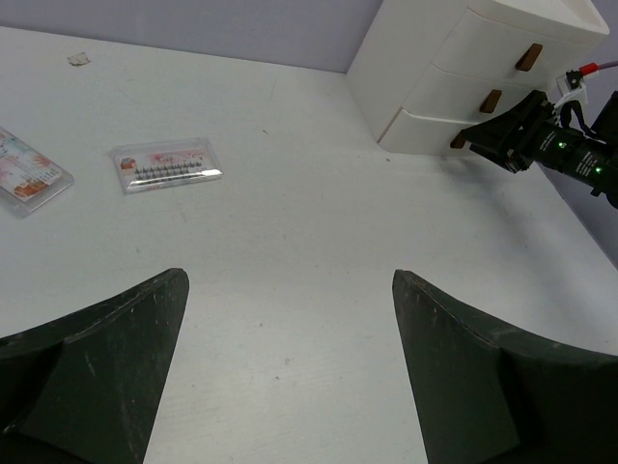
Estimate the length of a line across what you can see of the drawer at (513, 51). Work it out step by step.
Real size ≈ 7.9 cm
Edge pixels: (504, 81), (520, 29)
Size in pixels = √((520 - 504)² + (81 - 29)²) = 54 px
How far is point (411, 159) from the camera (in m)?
0.64
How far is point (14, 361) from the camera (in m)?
0.06
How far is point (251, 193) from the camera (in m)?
0.48
